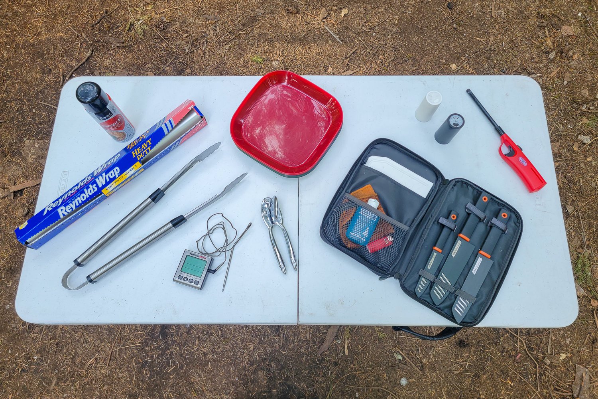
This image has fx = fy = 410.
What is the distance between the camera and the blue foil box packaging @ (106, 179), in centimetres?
The camera is 88.7 cm from the blue foil box packaging @ (106, 179).
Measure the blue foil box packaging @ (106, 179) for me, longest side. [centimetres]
I make the blue foil box packaging @ (106, 179) about 48.0 cm.
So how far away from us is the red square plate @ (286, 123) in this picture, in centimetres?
I'd estimate 96.1 cm.
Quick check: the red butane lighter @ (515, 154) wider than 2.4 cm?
Yes
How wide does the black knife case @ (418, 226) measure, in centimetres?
40.3 cm wide.
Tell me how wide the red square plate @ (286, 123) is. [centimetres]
24.6 cm wide.
